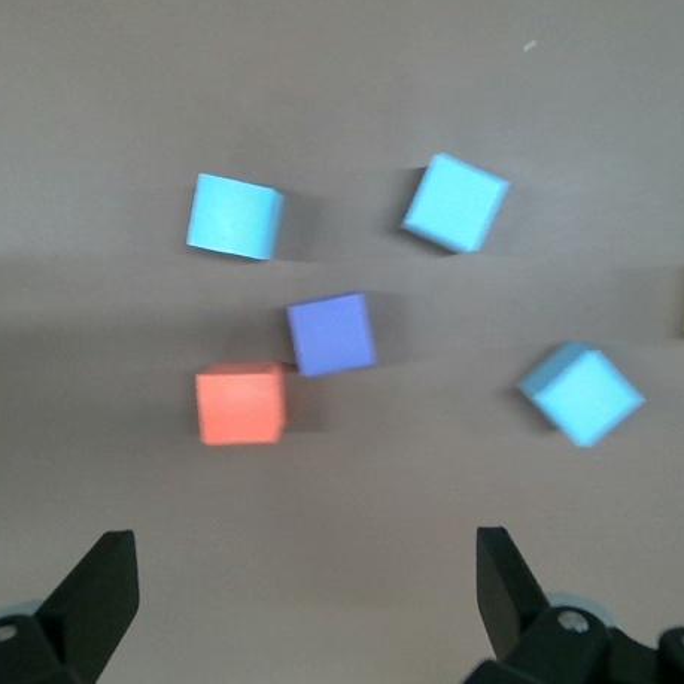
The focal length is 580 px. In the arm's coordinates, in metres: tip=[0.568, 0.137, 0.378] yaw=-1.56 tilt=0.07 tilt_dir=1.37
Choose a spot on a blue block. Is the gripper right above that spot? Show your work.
Blue block: at (458, 198)
Going straight down, the gripper lands at: (356, 361)
Gap right in the picture ≈ 0.082 m
Gap up in the picture ≈ 0.131 m
Picture right, in the arm's axes = (cos(yaw), sin(yaw)) = (cos(-1.56), sin(-1.56)) = (0.011, -1.000)
Picture up, in the arm's axes = (-sin(yaw), cos(yaw)) = (1.000, 0.011)
Move = gap right * picture right + gap up * picture up = 0.082 * (0.011, -1.000) + 0.131 * (1.000, 0.011) = (0.132, -0.081) m
Goal = tip + move = (0.568, 0.137) + (0.132, -0.081) = (0.700, 0.056) m
Length of the move = sqrt(0.132^2 + (-0.081)^2) = 0.155 m
Lined up (within 0.02 m)? 0.155 >= 0.02, so no
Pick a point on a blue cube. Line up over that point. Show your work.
Blue cube: at (577, 386)
Going straight down, the gripper lands at: (356, 361)
Gap right in the picture ≈ 0.182 m
Gap up in the picture ≈ -0.023 m
Picture right, in the arm's axes = (cos(yaw), sin(yaw)) = (cos(-1.56), sin(-1.56)) = (0.011, -1.000)
Picture up, in the arm's axes = (-sin(yaw), cos(yaw)) = (1.000, 0.011)
Move = gap right * picture right + gap up * picture up = 0.182 * (0.011, -1.000) + (-0.023) * (1.000, 0.011) = (-0.021, -0.182) m
Goal = tip + move = (0.568, 0.137) + (-0.021, -0.182) = (0.547, -0.045) m
Length of the move = sqrt((-0.021)^2 + (-0.182)^2) = 0.183 m
Lined up before the move (within 0.02 m)? 0.183 >= 0.02, so no
